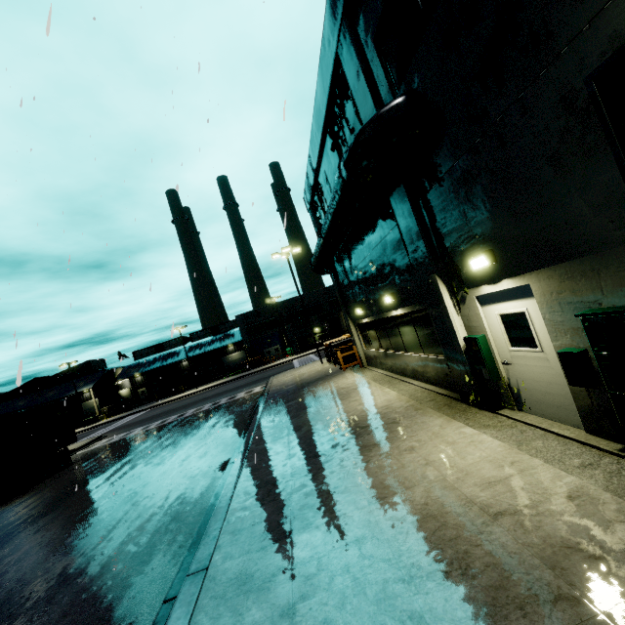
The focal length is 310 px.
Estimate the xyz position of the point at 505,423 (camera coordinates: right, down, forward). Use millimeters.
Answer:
(3831, 2202, 6207)

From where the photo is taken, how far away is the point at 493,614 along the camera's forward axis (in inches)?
105

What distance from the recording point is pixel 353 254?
14.0 m

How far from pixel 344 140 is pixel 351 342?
15.2 m

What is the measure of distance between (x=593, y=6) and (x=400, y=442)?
6.81 metres

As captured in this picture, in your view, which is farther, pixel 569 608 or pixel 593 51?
pixel 593 51

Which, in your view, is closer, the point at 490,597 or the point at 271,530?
the point at 490,597

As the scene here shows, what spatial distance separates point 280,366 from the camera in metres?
41.1

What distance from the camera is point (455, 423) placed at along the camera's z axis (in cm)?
660

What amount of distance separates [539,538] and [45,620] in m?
7.36

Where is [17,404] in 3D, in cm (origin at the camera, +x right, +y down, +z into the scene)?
(-4851, 1515, 5131)

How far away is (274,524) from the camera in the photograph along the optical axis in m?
5.08

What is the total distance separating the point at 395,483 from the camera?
5.11 metres

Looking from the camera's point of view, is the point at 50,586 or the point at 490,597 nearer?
the point at 490,597

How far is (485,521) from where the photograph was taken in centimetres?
371

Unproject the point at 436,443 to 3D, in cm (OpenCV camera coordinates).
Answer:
(237, 252, 600)

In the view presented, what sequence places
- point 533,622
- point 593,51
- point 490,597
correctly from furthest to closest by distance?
point 593,51 > point 490,597 > point 533,622

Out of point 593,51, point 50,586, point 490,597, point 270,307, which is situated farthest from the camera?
point 270,307

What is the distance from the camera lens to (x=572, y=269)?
4266 millimetres

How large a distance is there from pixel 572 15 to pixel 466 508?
19.1ft

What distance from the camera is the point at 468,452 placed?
17.5 ft

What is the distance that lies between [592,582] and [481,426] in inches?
153

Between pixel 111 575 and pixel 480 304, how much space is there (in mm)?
8739
